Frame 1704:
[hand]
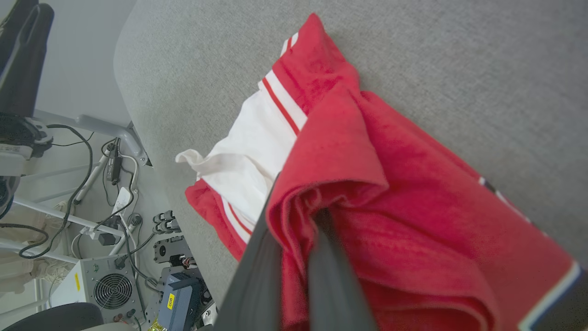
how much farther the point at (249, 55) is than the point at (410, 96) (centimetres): 7.6
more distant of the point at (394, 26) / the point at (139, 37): point at (139, 37)
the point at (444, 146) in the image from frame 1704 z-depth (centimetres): 11.9
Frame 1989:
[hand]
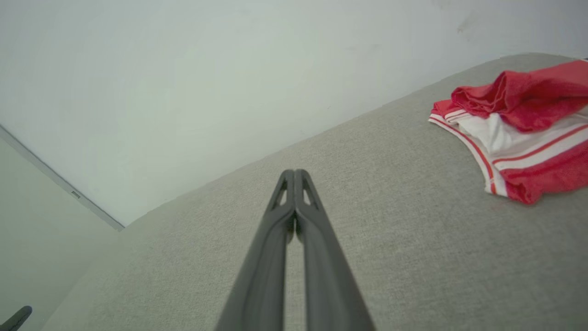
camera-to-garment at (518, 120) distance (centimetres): 18.8
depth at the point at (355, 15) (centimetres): 51.6
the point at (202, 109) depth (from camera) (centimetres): 68.1
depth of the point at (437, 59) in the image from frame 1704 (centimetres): 13.4
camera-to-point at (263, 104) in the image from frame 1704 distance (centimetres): 16.3
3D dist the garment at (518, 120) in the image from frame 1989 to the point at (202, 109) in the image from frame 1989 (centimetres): 69.6
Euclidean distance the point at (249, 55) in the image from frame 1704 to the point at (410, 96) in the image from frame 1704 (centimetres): 14.9
